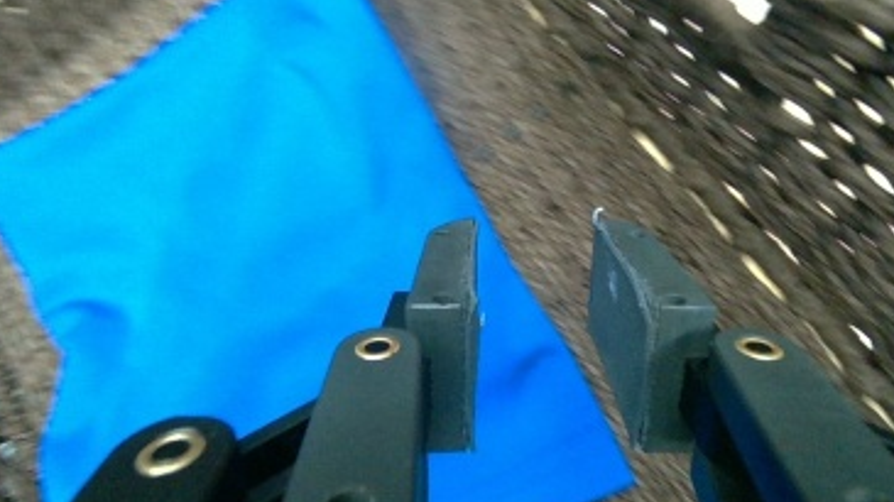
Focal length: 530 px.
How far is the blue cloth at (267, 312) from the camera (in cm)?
18.8
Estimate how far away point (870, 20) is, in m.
0.083
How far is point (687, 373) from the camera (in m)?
0.075
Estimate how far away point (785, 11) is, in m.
0.096
